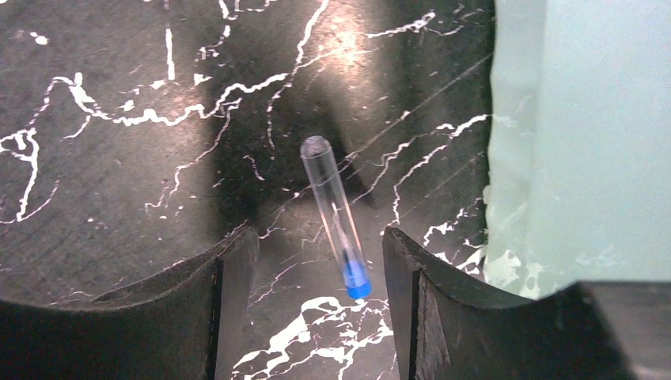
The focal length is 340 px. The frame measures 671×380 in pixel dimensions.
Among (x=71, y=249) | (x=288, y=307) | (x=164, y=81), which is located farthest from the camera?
(x=288, y=307)

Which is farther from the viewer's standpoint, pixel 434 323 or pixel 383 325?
pixel 383 325

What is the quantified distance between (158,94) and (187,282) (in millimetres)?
80

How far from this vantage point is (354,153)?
0.495ft

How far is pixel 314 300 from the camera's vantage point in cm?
18.3

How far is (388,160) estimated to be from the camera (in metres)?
0.155

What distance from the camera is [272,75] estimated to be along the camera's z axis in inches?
5.20

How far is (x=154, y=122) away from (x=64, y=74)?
0.107 ft

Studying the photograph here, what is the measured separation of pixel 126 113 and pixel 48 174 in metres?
0.042

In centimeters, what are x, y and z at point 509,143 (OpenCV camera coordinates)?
(6.9, -2.0, 13.5)

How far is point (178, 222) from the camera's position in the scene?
0.499 feet

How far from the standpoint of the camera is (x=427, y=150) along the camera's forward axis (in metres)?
0.156

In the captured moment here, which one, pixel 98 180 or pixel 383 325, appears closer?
pixel 98 180

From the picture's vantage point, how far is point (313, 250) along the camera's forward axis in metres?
0.169

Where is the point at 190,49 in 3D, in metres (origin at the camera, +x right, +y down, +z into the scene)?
(-0.053, -0.052, 0.124)

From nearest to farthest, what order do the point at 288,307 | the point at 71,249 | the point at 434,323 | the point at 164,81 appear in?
the point at 434,323
the point at 164,81
the point at 71,249
the point at 288,307

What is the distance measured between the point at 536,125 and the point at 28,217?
0.200m

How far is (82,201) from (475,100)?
0.567 ft

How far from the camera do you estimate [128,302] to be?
0.223ft

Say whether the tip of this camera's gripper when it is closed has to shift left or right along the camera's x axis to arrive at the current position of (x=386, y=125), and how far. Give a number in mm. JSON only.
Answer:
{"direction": "right", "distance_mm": 30}

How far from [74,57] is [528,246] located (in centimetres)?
18.0

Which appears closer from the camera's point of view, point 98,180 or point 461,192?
point 98,180

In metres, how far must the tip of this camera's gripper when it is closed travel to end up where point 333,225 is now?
0.016

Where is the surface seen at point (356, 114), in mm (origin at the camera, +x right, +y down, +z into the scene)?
(9, -33, 144)

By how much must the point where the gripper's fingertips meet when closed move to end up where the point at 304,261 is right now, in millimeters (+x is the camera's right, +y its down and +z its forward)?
(-8, 16, 22)

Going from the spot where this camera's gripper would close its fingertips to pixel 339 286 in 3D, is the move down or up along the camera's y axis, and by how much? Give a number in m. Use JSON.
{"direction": "down", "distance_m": 0.032}

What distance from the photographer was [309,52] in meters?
0.131
